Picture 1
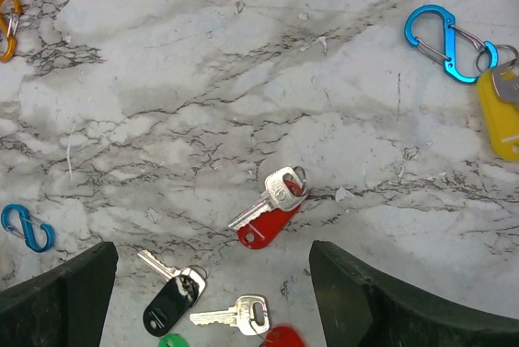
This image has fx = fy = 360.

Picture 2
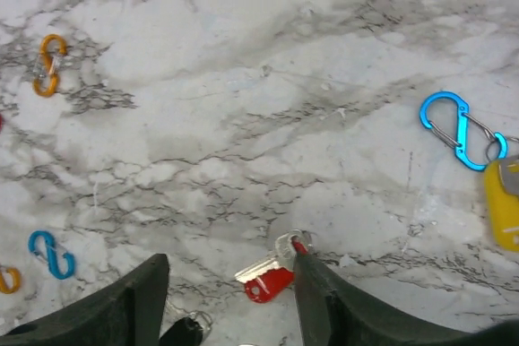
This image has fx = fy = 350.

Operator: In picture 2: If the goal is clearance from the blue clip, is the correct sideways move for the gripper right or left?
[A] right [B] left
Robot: B
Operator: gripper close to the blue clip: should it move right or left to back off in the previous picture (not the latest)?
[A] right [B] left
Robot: A
